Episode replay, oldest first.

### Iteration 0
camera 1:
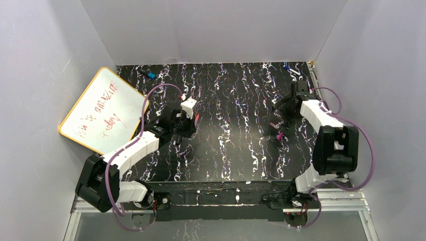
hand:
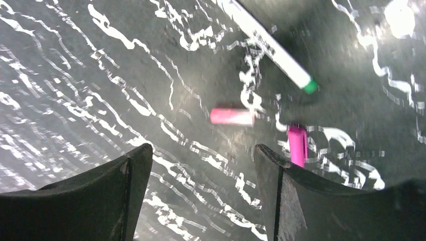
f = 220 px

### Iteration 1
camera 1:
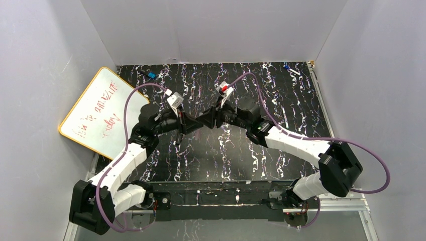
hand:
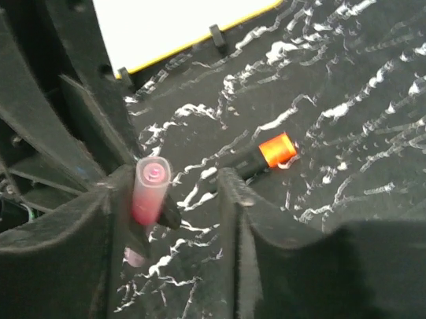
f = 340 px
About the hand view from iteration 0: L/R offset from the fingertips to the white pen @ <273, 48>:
Right 2.0in.
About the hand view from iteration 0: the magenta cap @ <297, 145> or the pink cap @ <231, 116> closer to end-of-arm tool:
The pink cap.
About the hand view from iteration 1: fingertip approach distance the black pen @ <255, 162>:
5.3in.
